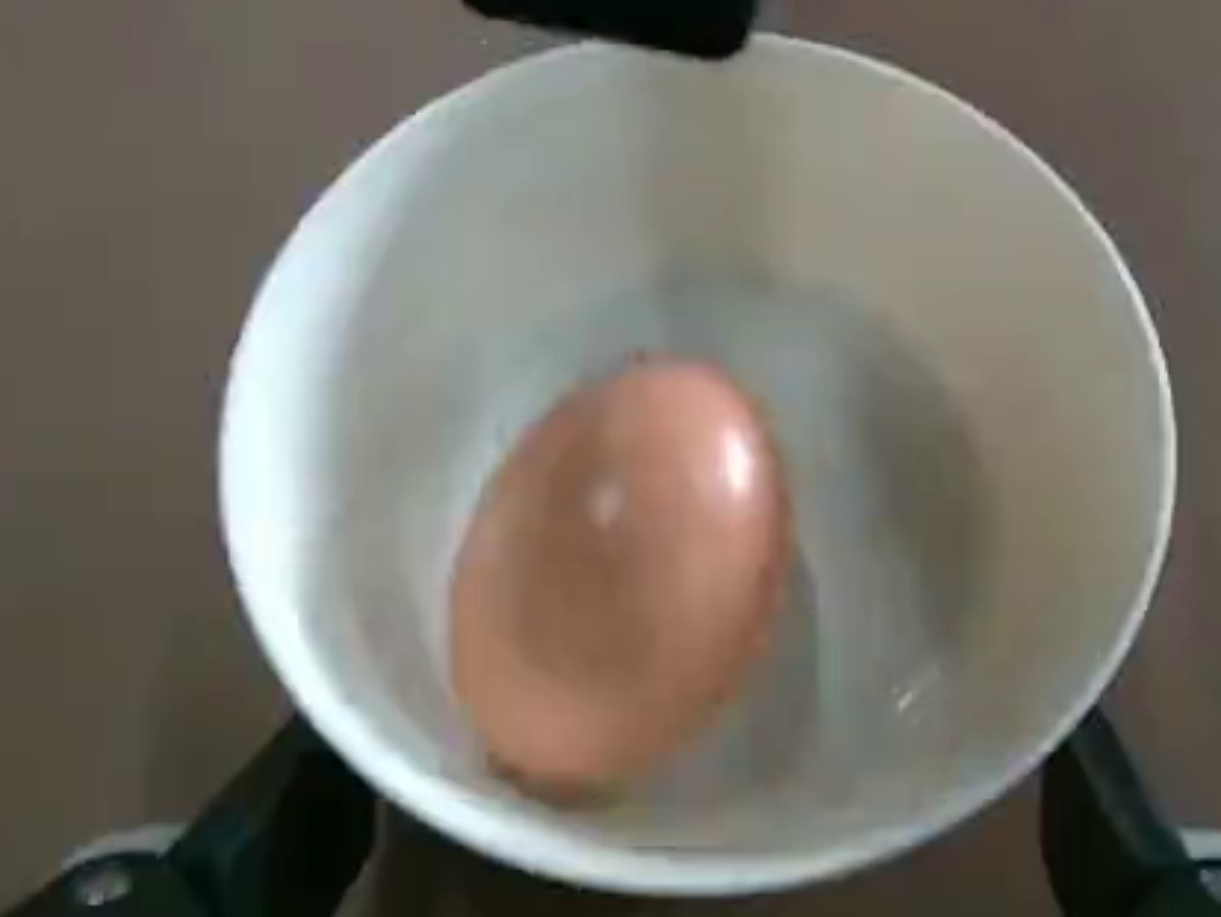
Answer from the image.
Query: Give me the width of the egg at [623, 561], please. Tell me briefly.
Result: Roughly 55 millimeters.
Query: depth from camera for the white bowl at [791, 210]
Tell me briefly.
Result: Estimated at 192 millimeters.
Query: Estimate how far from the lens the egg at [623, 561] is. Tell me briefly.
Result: Looks like 145 millimeters.
